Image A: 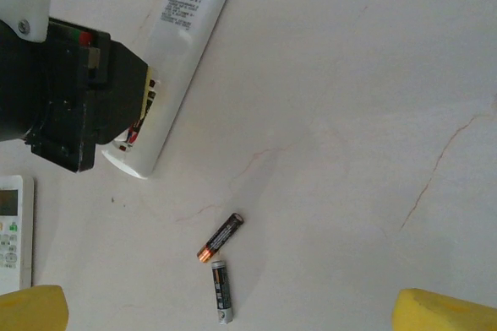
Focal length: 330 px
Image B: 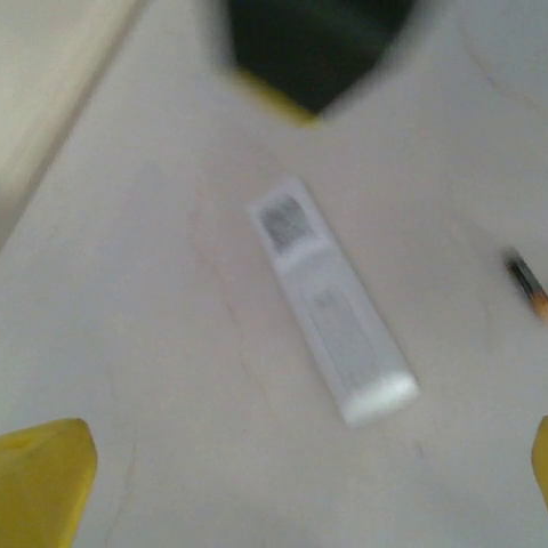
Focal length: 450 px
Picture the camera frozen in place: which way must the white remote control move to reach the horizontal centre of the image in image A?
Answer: right
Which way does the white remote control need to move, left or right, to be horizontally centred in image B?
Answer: left
